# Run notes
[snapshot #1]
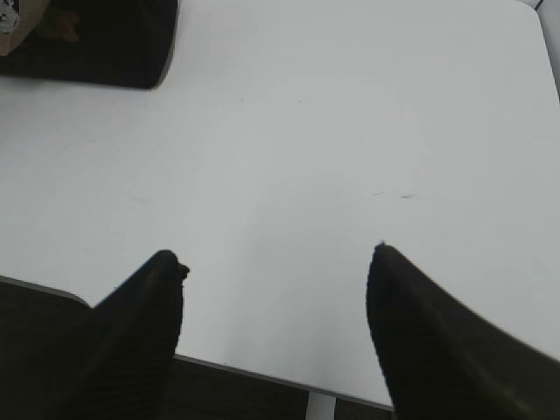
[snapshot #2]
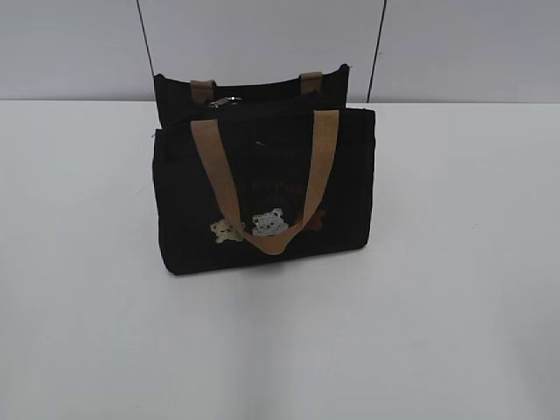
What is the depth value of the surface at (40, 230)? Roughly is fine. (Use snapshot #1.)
34 cm
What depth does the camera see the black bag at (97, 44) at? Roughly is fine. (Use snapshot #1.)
40 cm
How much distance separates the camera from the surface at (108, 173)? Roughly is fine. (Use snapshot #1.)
38 cm
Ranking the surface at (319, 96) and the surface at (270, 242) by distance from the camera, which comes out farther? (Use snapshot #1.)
the surface at (319, 96)
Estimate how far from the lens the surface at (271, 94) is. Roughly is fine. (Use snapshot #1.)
44 cm
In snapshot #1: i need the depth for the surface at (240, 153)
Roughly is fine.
40 cm
